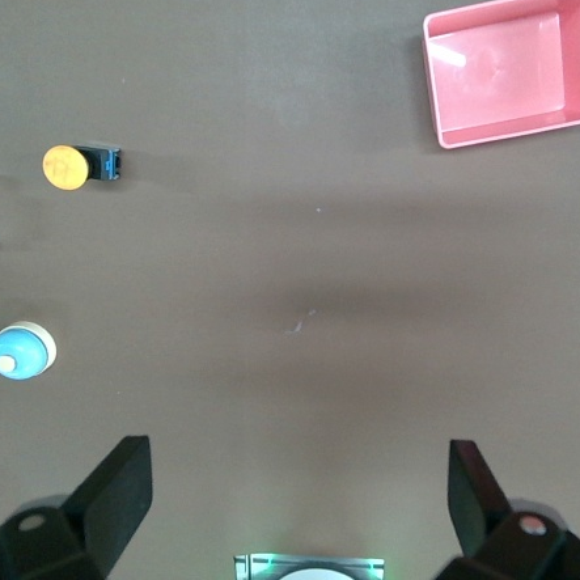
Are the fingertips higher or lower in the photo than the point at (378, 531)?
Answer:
Higher
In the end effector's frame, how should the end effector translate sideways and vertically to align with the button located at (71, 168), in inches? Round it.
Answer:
Left: 9 inches / up: 5 inches
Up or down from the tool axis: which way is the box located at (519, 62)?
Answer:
Up
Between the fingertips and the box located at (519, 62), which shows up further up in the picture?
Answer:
The box located at (519, 62)
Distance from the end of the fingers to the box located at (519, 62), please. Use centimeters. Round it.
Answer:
Approximately 45 centimeters
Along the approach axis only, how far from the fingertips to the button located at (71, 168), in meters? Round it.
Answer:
Approximately 0.30 meters
